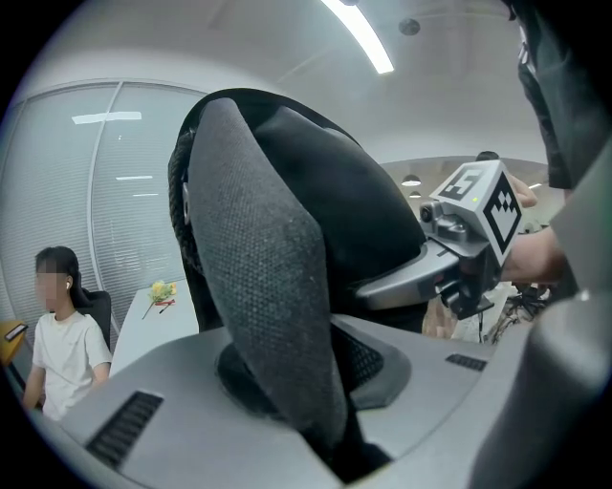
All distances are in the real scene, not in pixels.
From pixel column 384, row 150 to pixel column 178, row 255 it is 3.1 meters.
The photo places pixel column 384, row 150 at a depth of 2.1 meters.
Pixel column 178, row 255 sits 0.9 meters from the camera.
